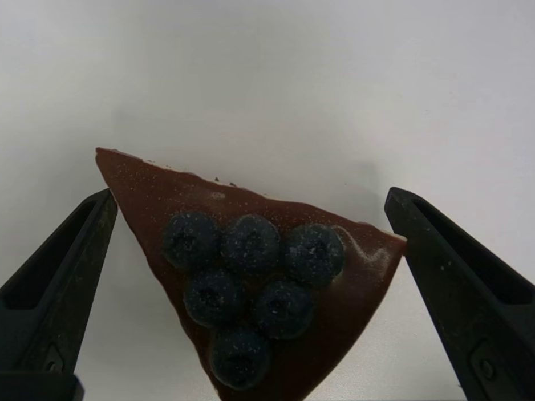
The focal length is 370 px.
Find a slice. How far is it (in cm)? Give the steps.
Location: (252, 250)
Edges: (203, 367), (252, 192)
Apparent span = sqrt((252 - 203)**2 + (367 - 192)**2) = 182 px
Actual span ~ 4.8 cm
Depth = focal length * actual span / apparent span = 370 * 4.8 / 182 = 9.8 cm
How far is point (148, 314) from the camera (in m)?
0.15
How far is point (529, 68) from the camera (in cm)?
14.7
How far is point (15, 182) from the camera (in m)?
0.16
